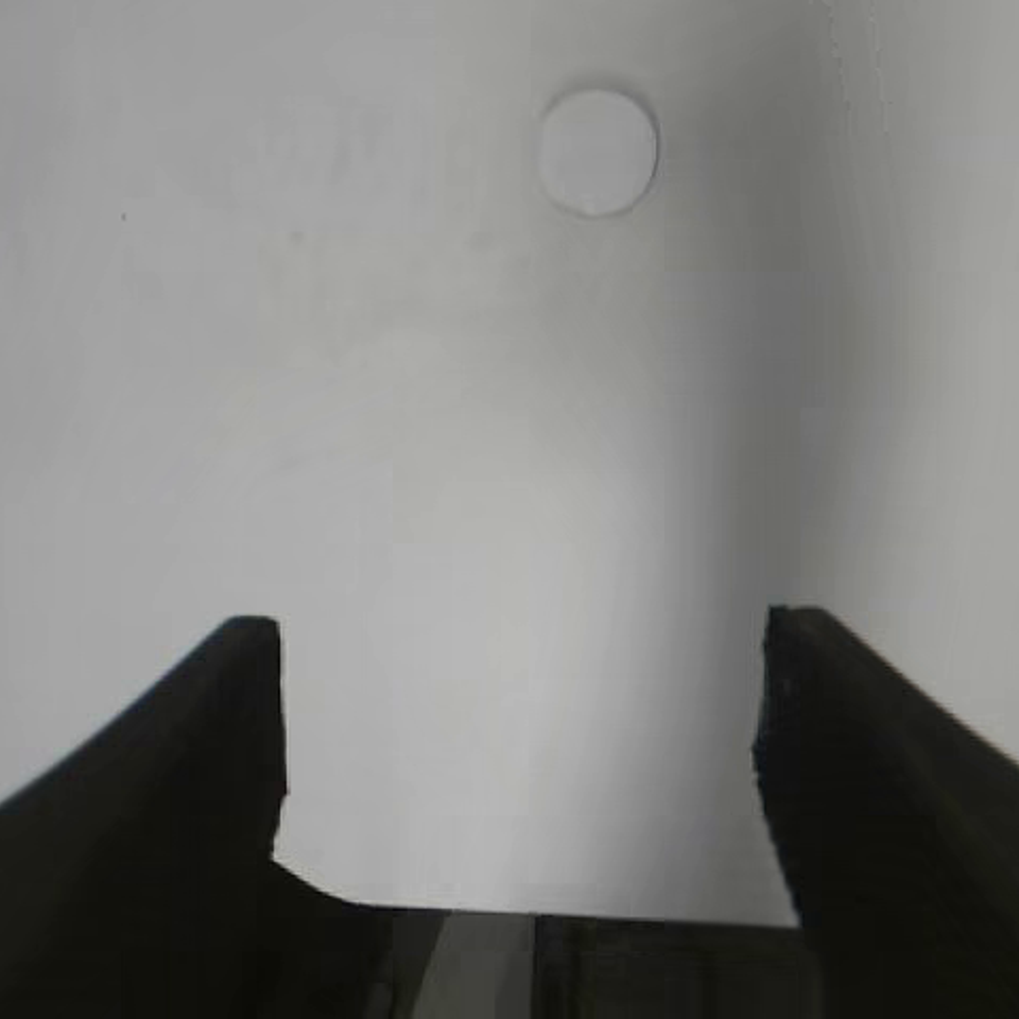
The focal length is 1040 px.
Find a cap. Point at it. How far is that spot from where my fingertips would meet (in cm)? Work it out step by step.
Where the fingertips would meet: at (523, 688), depth ≈ 12.1 cm
Cap: at (597, 151), depth ≈ 33.6 cm
Ahead = object depth - fingertip depth = 33.6 - 12.1 = 21.5 cm
Right of the fingertips ≈ 2.2 cm
Down from the fingertips ≈ -12.8 cm
Straight-line distance = √(ahead² + right² + down²) = √(21.5² + 2.2² + (-12.8)²) = 25.1 cm
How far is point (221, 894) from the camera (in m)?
0.10
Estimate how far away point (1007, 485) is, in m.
0.33
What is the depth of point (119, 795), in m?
0.08
